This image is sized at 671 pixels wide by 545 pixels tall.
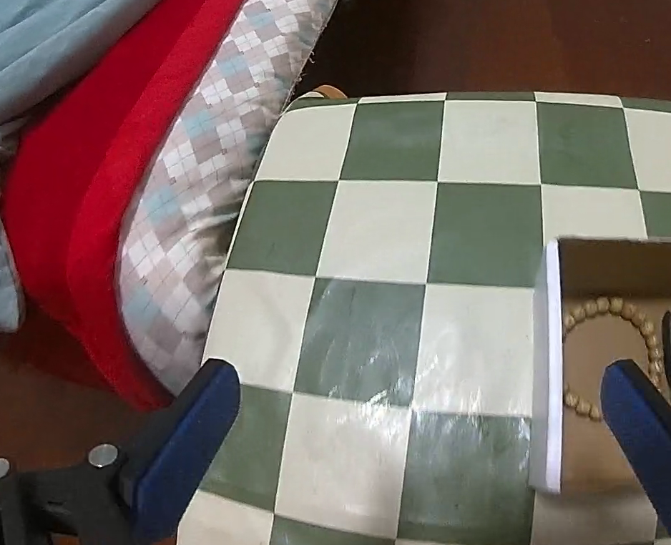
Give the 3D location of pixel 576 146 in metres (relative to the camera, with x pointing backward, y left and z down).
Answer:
(-0.284, -0.179, -0.094)

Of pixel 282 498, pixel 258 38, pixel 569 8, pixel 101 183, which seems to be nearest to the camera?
pixel 282 498

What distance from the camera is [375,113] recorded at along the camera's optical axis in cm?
35.0

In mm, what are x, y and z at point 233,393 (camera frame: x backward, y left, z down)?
(-113, 28, 32)

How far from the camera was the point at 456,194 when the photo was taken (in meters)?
0.298

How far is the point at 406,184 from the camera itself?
313 mm

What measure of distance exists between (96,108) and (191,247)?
21.1cm

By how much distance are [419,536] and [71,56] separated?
1.922 feet

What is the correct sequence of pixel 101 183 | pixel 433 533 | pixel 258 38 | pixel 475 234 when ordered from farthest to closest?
pixel 258 38 → pixel 101 183 → pixel 475 234 → pixel 433 533

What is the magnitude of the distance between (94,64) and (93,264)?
0.305 metres

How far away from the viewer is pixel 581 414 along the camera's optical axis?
212 mm

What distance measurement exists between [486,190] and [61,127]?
0.441 meters

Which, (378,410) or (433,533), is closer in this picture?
(433,533)

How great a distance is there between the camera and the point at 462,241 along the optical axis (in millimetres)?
281

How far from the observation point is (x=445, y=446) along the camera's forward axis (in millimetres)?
232

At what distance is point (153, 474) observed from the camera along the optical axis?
7.3 centimetres

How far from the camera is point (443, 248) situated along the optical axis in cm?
28.4

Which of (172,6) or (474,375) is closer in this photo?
(474,375)

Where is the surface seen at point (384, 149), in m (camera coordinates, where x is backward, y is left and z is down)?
(-0.332, -0.037, -0.096)

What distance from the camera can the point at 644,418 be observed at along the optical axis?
76mm

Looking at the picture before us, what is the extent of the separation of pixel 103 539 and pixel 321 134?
34.4 cm

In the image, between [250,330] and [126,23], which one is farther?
[126,23]
